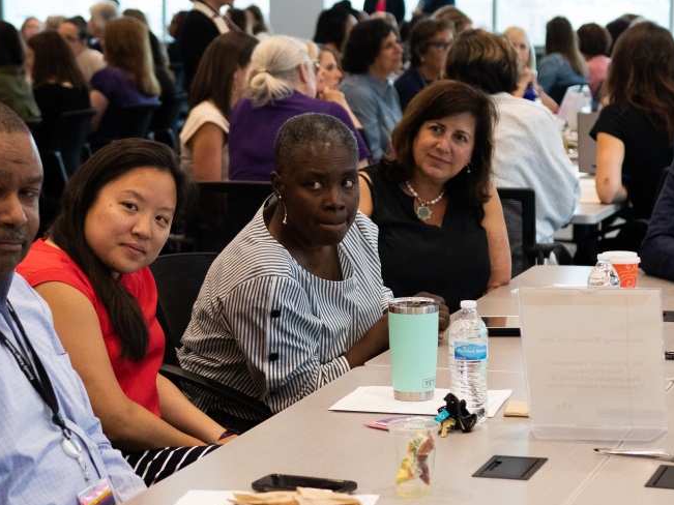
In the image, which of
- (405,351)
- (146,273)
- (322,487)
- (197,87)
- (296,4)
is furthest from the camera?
(296,4)

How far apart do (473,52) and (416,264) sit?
5.52 ft

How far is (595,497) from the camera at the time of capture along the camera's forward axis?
1931 mm

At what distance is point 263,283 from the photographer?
3.00 metres

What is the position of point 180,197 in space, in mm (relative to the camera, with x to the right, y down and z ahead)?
(-310, -109, 2875)

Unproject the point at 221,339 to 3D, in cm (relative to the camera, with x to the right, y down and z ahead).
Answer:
(-25, 19, 313)

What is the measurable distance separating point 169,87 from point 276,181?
6036 millimetres

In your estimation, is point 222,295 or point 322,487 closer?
point 322,487

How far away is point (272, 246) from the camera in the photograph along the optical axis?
3.06m

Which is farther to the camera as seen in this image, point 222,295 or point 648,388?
point 222,295

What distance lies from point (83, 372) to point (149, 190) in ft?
1.23

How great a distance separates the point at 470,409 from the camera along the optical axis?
2354 mm

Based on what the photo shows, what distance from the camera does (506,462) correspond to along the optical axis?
6.93ft

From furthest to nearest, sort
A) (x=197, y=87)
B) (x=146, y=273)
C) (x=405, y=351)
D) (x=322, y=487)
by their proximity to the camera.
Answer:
(x=197, y=87) → (x=146, y=273) → (x=405, y=351) → (x=322, y=487)

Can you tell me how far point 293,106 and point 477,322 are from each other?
2839mm

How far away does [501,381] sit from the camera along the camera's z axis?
2.68 metres

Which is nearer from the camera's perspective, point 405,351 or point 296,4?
point 405,351

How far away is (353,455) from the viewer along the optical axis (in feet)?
7.14

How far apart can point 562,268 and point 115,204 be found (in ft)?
5.50

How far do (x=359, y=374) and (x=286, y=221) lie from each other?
0.53 meters

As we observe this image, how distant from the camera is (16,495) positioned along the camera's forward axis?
6.55 ft

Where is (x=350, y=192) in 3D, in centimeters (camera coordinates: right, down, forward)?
(3, -13, 316)

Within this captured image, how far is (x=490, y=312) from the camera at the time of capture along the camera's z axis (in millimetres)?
3426
